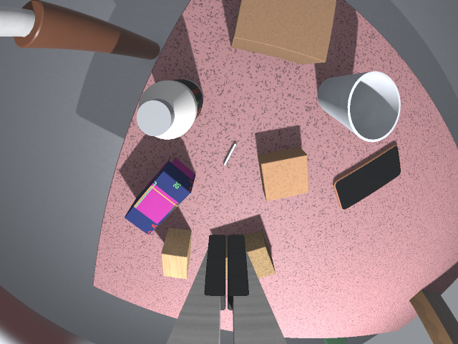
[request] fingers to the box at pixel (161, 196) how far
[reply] Approximately 20.6 cm
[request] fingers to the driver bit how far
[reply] Approximately 22.6 cm
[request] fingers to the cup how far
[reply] Approximately 26.9 cm
